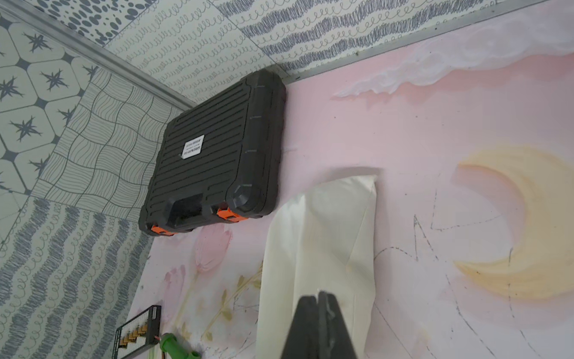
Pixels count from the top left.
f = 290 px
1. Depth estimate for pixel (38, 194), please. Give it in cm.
~67.5 cm
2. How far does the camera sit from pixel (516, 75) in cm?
~32.2 cm
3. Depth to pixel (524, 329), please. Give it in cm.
~26.4 cm
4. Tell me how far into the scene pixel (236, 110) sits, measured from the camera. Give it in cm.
~57.6 cm
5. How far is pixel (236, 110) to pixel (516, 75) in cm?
~46.0 cm
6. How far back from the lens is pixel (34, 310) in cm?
~67.5 cm
